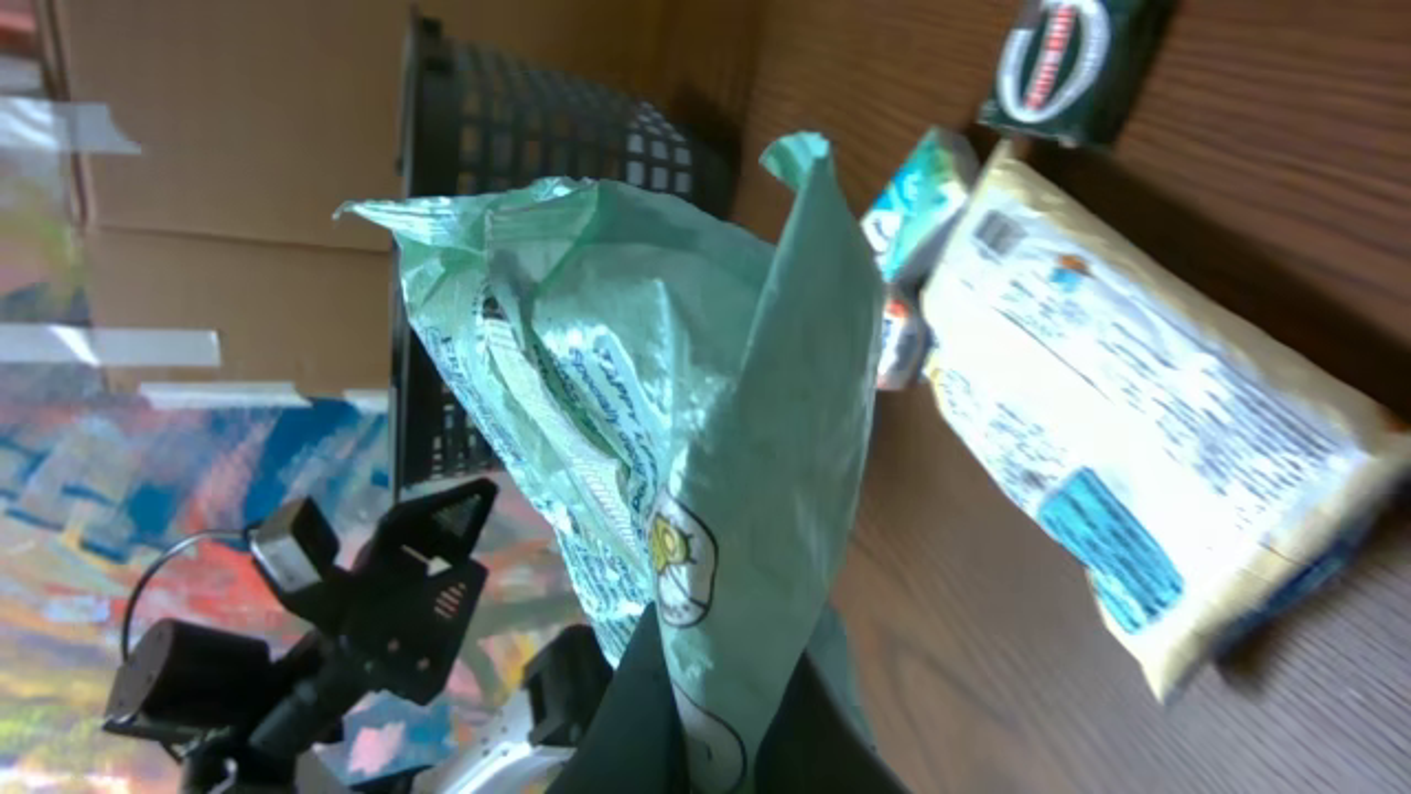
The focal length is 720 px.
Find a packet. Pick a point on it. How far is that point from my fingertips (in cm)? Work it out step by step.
Where the fingertips would meet: at (697, 657), depth: about 9.5 cm
Packet: at (1187, 453), depth: about 24.5 cm
Ahead = object depth - fingertip depth = 24.5 - 9.5 = 15.0 cm
Right of the fingertips: about 16.9 cm
Down from the fingertips: about -1.4 cm
Total distance = sqrt(ahead^2 + right^2 + down^2) = sqrt(15.0^2 + 16.9^2 + (-1.4)^2) = 22.6 cm
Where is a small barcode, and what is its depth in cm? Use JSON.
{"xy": [997, 232], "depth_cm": 31.6}
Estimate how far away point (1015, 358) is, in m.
0.31
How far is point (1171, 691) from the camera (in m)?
0.25
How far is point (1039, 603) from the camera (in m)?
0.34
